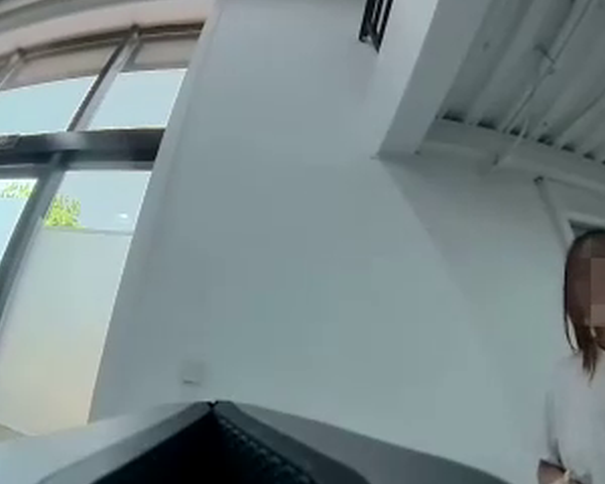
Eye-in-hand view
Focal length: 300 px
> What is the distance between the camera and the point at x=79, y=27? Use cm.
253 centimeters
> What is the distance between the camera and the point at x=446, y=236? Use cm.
147 centimeters
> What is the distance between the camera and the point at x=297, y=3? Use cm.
253 centimeters
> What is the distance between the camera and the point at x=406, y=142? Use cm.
157 centimeters
